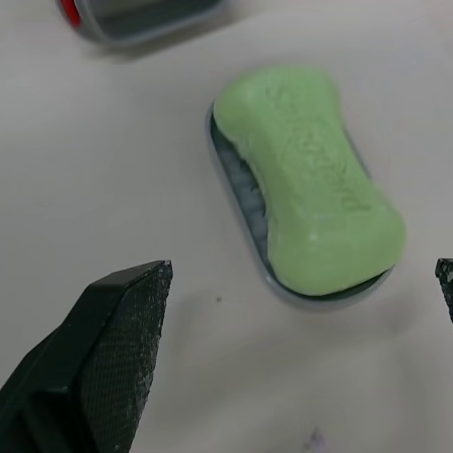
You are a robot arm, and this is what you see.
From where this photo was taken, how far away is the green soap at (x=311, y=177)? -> approximately 13.5 cm
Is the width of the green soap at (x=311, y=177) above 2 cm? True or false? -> true
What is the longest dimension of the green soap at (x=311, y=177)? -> approximately 9.0 cm
